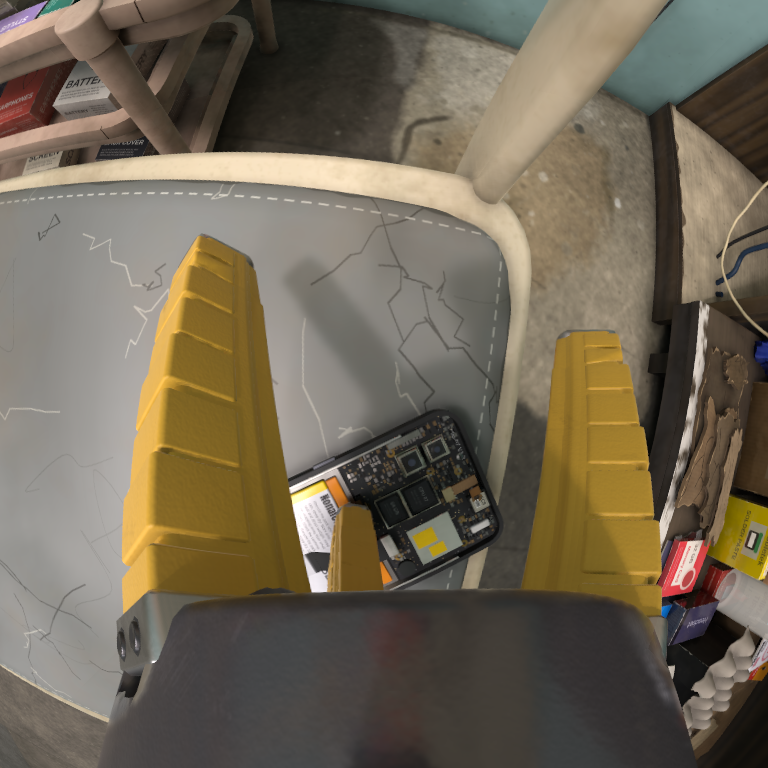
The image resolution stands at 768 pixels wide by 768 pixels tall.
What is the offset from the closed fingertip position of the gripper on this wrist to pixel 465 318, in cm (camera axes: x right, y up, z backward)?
(3.7, 3.4, -4.6)

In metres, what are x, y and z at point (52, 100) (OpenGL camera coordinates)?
(-0.469, 0.401, -0.302)

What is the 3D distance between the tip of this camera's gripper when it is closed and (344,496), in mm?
64

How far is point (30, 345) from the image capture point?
0.15 m

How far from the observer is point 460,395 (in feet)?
0.60

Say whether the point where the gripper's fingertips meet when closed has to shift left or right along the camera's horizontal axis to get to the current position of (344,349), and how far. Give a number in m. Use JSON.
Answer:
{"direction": "left", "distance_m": 0.020}

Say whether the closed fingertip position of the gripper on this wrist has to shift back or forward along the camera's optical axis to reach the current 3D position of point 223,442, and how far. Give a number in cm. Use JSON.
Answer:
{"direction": "back", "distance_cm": 7.9}

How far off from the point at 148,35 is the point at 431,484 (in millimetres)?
386

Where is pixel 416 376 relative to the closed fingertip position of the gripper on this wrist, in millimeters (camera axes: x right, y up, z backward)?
(13, 6, -45)

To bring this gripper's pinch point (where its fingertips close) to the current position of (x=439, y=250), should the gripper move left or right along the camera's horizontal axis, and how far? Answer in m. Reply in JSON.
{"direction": "right", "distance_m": 0.025}

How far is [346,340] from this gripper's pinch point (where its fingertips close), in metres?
0.05

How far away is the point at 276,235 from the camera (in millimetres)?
170

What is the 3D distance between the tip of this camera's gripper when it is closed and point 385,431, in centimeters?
4.8

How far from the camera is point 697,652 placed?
1.338ft

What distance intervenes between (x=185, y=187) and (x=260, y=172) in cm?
4.0

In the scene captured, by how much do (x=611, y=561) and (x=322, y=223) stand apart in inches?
6.78

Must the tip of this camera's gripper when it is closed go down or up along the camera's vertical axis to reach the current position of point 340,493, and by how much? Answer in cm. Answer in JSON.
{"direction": "down", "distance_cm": 4.7}

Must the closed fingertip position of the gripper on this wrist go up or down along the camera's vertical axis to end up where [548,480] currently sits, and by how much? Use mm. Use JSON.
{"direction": "down", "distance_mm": 18}

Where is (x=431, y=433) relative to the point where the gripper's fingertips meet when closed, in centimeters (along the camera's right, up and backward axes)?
(2.0, -2.0, -4.3)

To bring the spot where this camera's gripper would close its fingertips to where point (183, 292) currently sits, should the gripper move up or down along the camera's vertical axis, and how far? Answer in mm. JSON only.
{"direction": "up", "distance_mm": 22}
